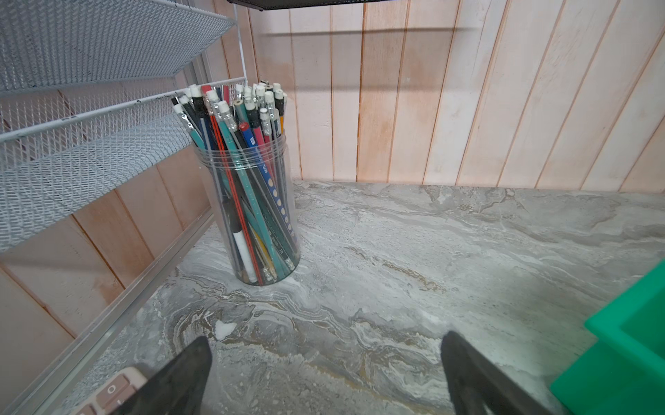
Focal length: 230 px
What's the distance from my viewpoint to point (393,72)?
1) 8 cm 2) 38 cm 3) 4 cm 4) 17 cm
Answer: 2) 38 cm
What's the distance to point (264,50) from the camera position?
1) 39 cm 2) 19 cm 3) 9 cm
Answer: 1) 39 cm
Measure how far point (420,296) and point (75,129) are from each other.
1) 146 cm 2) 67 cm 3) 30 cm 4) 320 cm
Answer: 3) 30 cm
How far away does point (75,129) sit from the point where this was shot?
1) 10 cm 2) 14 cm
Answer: 2) 14 cm
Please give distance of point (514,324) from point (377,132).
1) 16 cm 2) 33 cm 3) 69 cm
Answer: 2) 33 cm
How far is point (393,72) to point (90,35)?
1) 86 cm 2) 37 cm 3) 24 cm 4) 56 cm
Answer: 2) 37 cm
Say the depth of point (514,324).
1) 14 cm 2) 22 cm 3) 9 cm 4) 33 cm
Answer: 2) 22 cm
